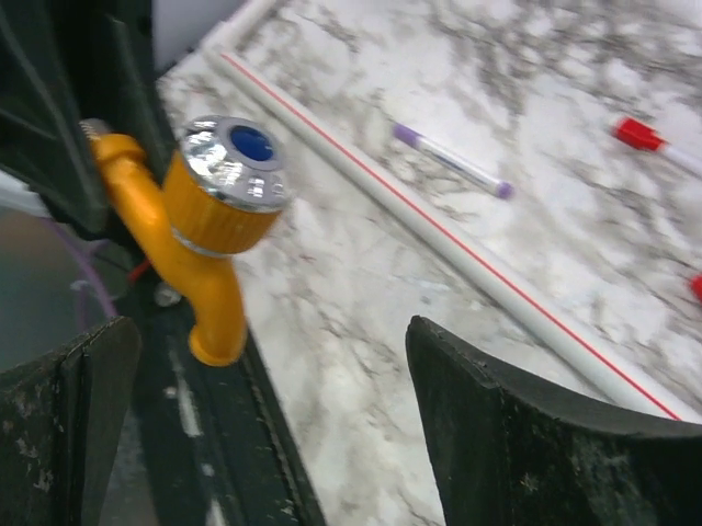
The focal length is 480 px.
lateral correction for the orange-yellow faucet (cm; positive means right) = -2.1
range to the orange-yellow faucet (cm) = 14.1
